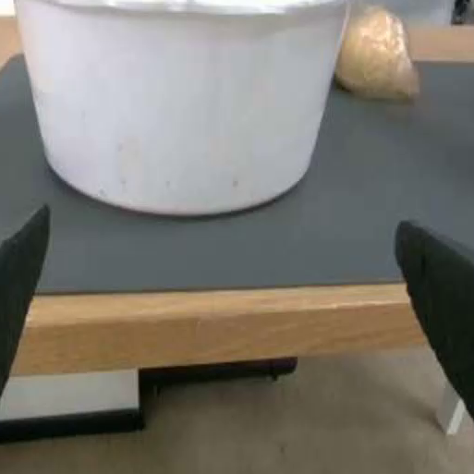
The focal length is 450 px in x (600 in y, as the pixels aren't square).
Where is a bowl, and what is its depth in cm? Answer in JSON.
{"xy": [176, 77], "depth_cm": 22.9}
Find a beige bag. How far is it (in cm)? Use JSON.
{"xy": [376, 52], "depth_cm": 43.7}
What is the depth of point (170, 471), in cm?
107.9
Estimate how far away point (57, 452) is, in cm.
111.0
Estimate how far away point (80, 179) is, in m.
0.278
